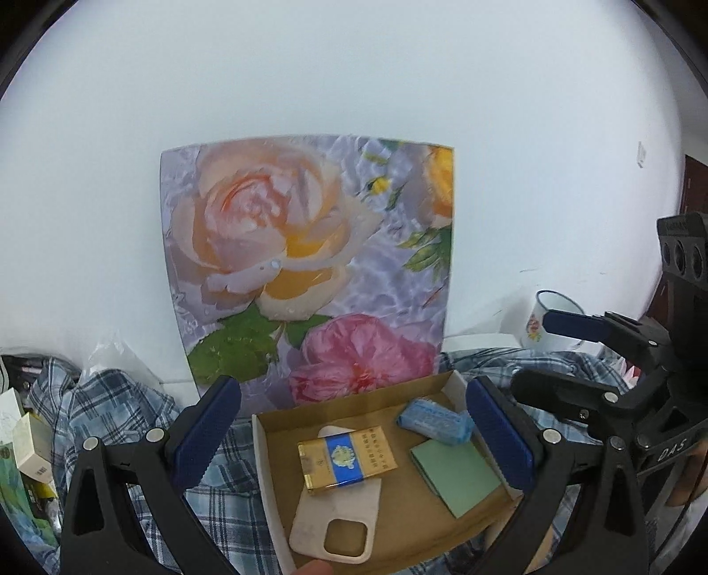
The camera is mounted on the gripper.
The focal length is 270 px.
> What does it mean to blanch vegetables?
Boil briefly, then chill in ice water.
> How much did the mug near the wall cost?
Can't tell from the photo.
> Relative to the camera, is the point at column 525, row 465 farther off than the point at column 321, row 322?
nope
> Is the point at column 266, row 447 nearer the camera than the point at column 393, row 331 is?
yep
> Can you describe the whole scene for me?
An open cardboard box holding a phone case and a few small items sits among blue plaid cloth, with a flower-printed panel standing behind it. A mug stands near the white wall, and dark gripper parts are visible around the edges of the view.
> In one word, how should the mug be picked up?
Carefully
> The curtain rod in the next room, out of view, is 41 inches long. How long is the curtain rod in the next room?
The curtain rod in the next room is 41 inches long.
